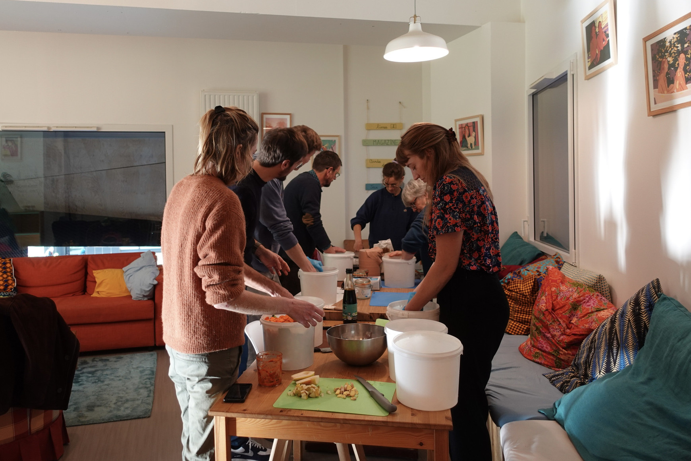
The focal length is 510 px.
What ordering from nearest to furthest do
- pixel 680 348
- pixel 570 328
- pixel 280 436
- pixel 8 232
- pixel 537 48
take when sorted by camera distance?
pixel 280 436 → pixel 680 348 → pixel 570 328 → pixel 537 48 → pixel 8 232

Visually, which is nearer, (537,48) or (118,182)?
(537,48)

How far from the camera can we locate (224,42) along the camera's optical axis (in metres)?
5.45

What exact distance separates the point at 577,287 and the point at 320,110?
3.68 metres

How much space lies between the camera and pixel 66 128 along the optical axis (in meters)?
5.17

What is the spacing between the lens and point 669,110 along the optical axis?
2.08 m

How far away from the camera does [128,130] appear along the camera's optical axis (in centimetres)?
529

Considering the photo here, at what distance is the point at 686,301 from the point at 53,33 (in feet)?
18.9

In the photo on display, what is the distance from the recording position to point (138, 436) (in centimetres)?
291

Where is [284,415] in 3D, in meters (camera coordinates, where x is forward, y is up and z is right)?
(1.33, -0.48, -0.16)

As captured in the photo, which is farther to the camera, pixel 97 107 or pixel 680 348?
pixel 97 107

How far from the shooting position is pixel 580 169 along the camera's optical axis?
3074 mm

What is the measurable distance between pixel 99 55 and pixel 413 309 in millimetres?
4823

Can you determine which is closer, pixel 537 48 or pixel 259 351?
pixel 259 351

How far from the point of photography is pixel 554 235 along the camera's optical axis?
3748mm

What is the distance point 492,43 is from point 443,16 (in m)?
0.47

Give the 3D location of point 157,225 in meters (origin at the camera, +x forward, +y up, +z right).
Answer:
(5.45, 0.05, -2.00)

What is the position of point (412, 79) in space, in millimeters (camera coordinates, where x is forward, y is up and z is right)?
(5824, 1713, 756)

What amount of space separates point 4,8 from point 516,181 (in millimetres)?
4299

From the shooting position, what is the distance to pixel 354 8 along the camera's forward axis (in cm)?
414

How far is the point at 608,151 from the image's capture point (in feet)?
8.82

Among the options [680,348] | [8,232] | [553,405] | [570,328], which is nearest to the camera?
[680,348]

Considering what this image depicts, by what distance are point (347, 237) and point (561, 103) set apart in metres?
2.88
